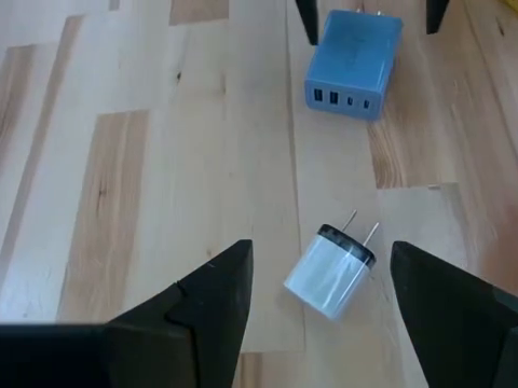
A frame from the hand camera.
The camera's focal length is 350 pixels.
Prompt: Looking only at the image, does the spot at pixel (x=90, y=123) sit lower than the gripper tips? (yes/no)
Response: No.

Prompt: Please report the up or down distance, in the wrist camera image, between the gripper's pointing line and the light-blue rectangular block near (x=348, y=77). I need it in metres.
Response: Moving 0.050 m up aligns it.

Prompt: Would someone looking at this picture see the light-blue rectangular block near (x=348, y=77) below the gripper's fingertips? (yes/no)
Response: No.

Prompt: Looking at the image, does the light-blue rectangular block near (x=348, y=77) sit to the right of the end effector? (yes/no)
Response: yes

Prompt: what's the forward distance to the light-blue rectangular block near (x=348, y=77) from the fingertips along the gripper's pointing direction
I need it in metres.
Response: I'd say 0.106 m.

